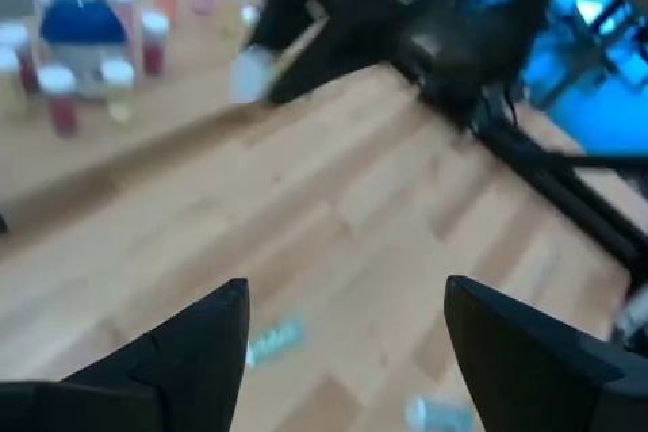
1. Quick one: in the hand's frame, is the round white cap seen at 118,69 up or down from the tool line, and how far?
0.049 metres up
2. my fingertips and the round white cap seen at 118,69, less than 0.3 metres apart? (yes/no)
No
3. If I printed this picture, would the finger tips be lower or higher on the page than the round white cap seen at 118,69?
Lower
